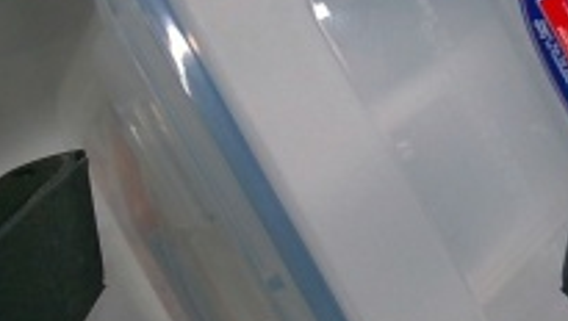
Given 20 cm, is the spot at pixel (78, 219) nearer the camera than that?

yes

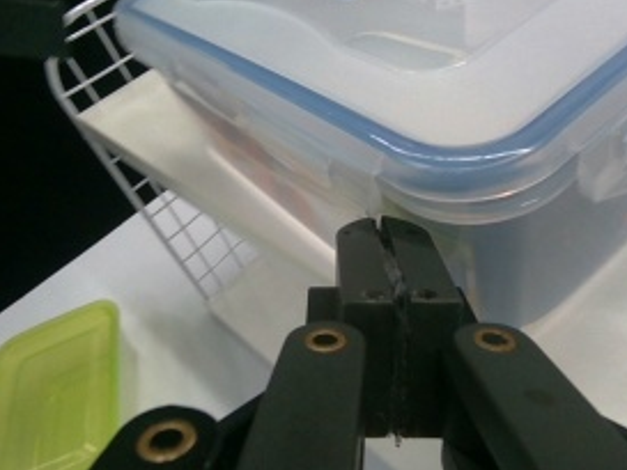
Given 61 cm, is the spot at pixel (577, 335) nearer the camera than that?

yes

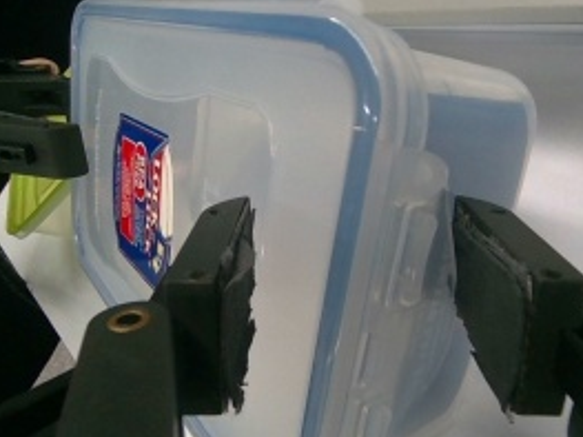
Given 3 cm, is the spot at pixel (555, 324) nearer the camera than that?

no

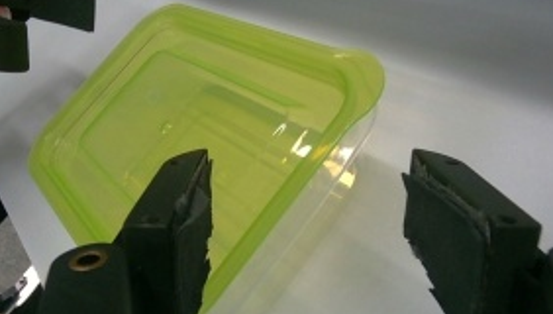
Given 20 cm, is the spot at pixel (177, 279) nearer the camera than that?

yes

